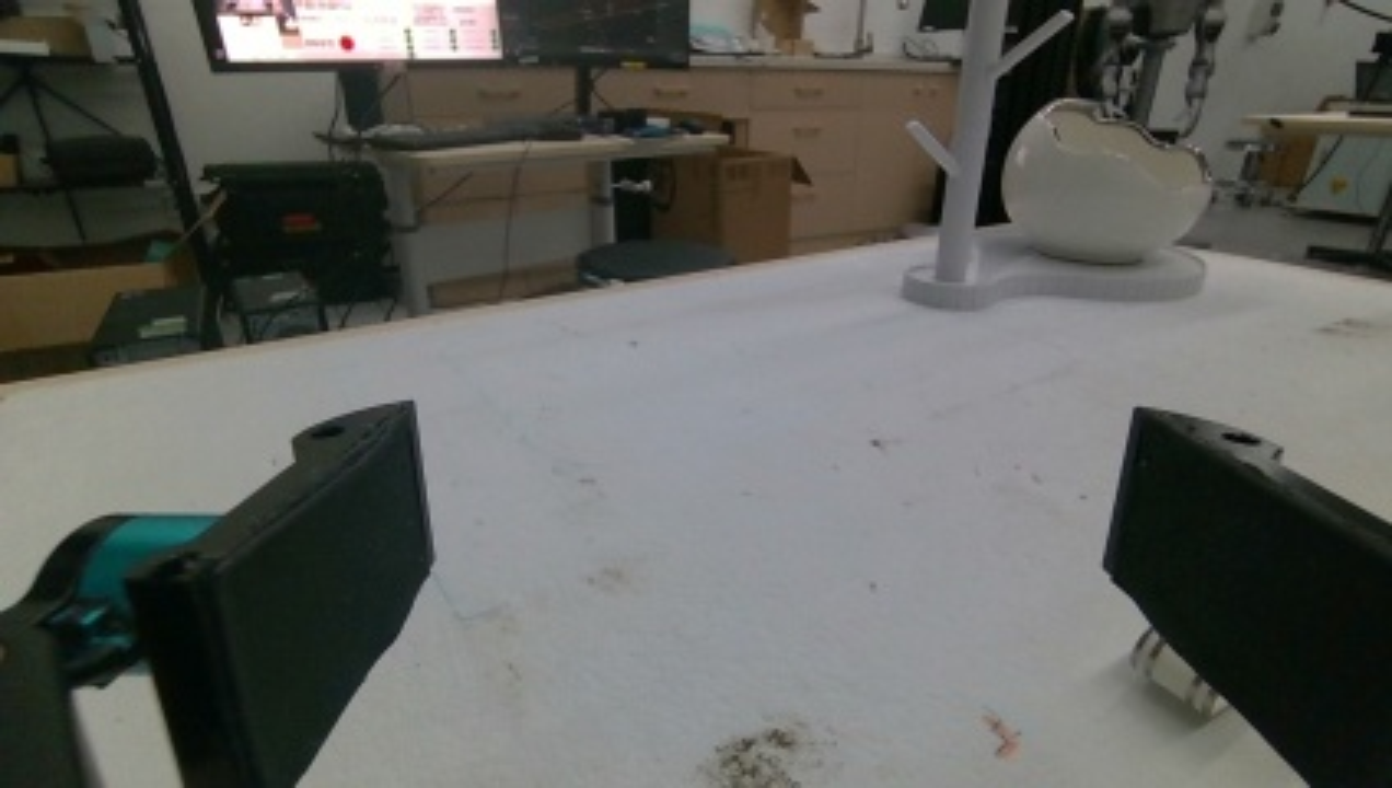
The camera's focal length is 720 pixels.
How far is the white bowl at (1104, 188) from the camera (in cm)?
48.1
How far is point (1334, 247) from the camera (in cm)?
299.6
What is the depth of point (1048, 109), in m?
0.525
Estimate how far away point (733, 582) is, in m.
0.206
